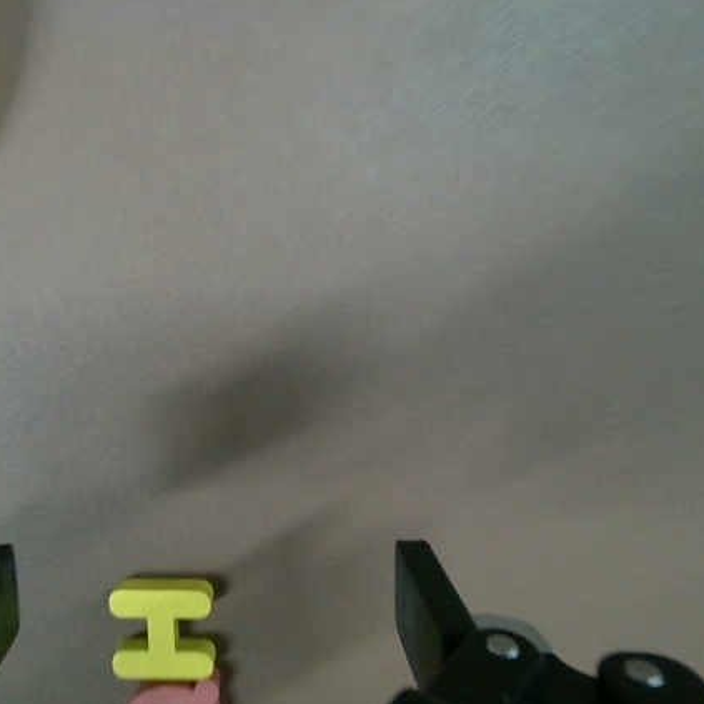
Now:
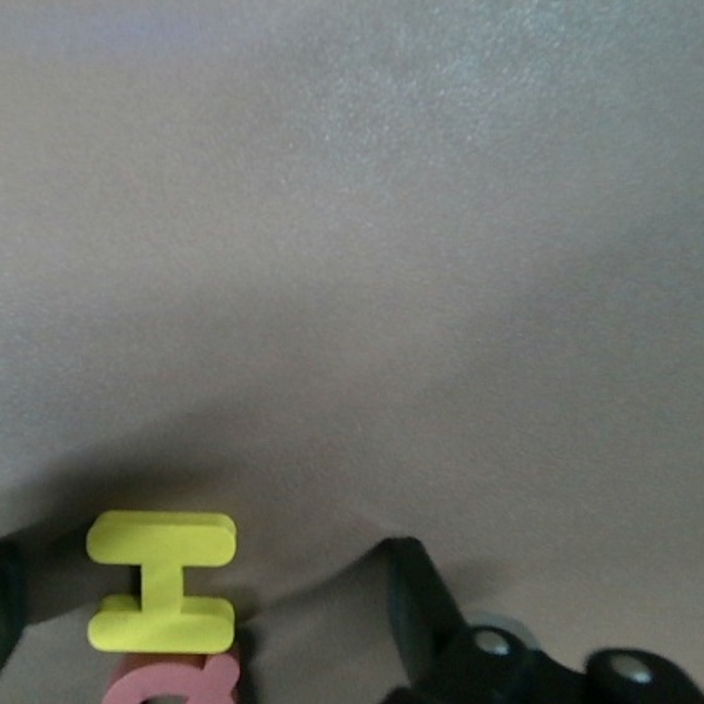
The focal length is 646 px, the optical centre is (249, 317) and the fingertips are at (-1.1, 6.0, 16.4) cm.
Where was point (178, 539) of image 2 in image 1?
[172, 600]
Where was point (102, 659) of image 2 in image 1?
[124, 682]
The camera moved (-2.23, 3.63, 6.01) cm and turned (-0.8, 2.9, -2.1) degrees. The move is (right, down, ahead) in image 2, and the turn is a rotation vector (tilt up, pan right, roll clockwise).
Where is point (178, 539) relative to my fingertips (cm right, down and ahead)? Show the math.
Match in image 1: (172, 600)
Lens distortion: small
Without the rotation = (172, 600) rotated by (0.8, -2.9, 2.1) degrees = (129, 588)
Parallax in x = 129 - 178 = -49 px
Pixels from centre = 129 - 249 = -120 px
Depth = (focal length · move right - pixels from centre · move ahead) / parallax = (646 · (-2.23) - (-120) · 6.01) / (-49) = (-1440.58 - (-721.2)) / (-49) = -719.38 / (-49) = 14.7 cm
Right of the camera = (x - centre x) · depth / focal length = (178 - 249) · 14.7 / 646 = -1.6 cm
Down from the camera = (y - centre y) · depth / focal length = (539 - 317) · 14.7 / 646 = 5.1 cm
From the fingertips = (right, down, depth) - fingertips = (-1.6, 5.1, 14.7) - (-1.1, 6.0, 16.4) = (-0.5, -0.9, -1.7) cm
Between the fingers? maybe
